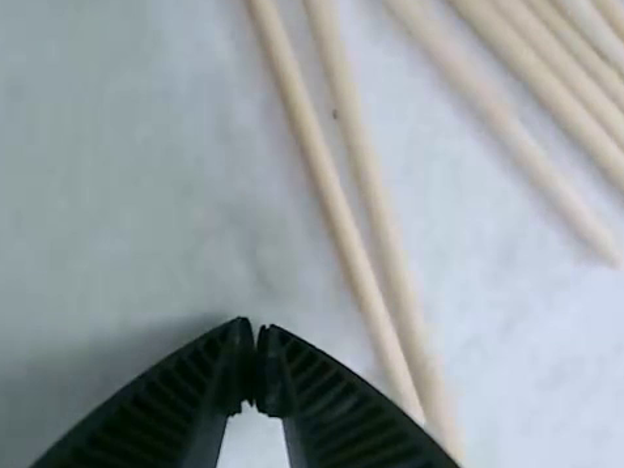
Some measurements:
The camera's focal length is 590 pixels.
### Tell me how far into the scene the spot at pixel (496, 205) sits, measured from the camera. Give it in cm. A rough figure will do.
Maybe 15 centimeters.

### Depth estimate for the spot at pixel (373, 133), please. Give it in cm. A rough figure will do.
Its depth is about 14 centimeters.

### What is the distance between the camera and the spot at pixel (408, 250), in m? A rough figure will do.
Close to 0.14 meters.

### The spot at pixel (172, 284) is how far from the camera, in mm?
130 millimeters, roughly.

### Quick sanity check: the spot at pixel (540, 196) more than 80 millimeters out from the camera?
Yes

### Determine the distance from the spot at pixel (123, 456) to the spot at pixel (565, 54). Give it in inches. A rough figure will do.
About 5 inches.

